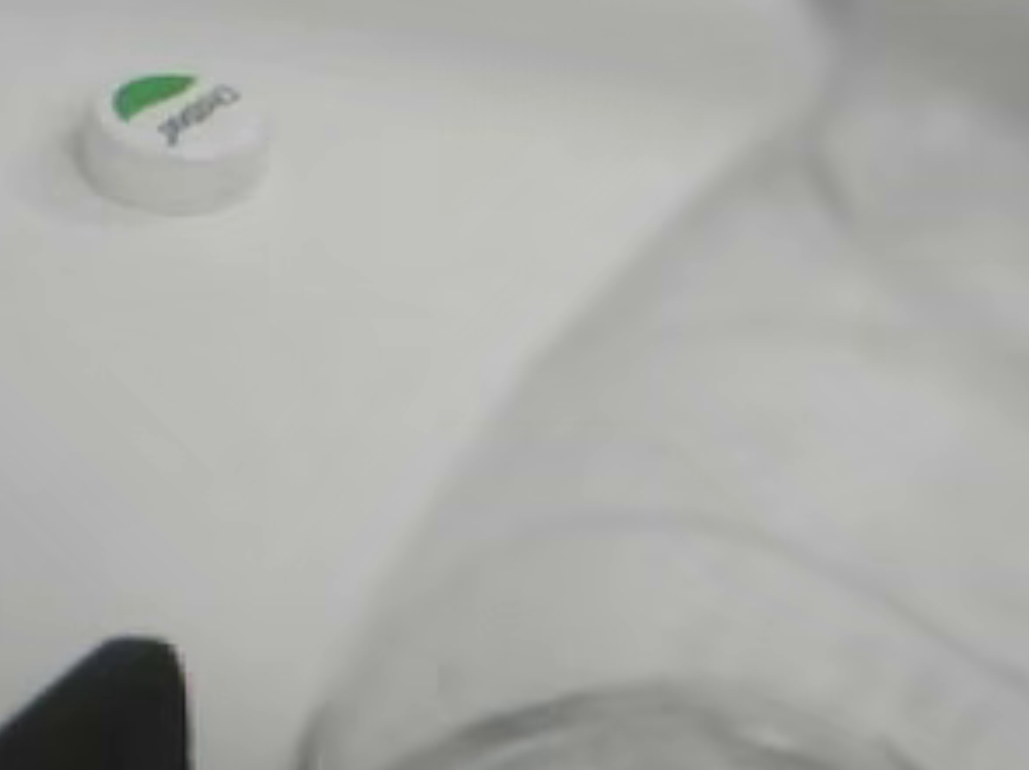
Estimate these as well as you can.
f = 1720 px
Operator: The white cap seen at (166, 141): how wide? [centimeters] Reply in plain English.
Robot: It's about 3.3 cm across.
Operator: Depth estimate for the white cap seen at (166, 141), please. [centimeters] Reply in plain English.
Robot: About 31.6 cm.
